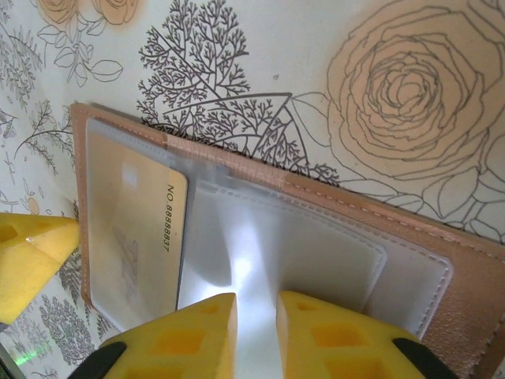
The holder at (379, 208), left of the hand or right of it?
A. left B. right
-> B
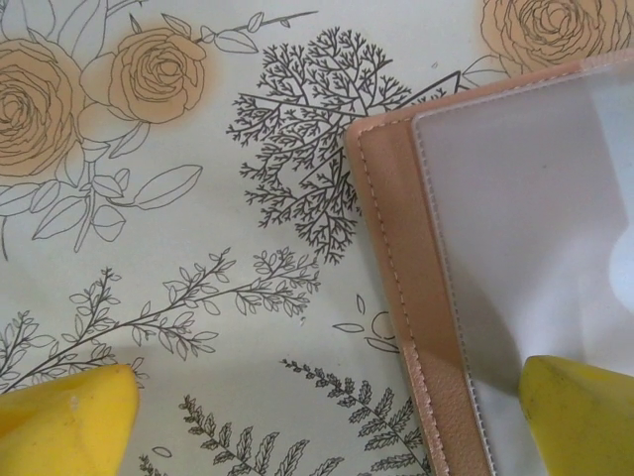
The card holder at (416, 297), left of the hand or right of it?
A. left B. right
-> B
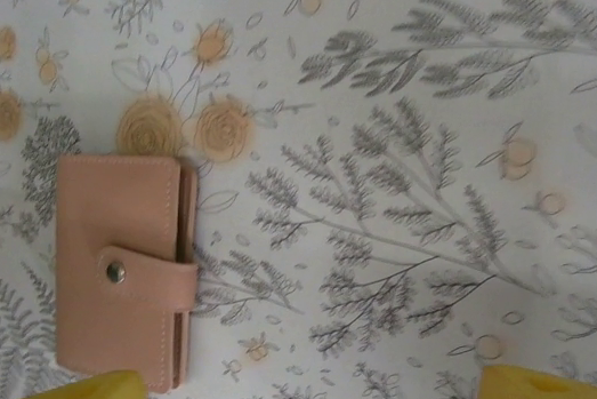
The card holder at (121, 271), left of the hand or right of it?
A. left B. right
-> A
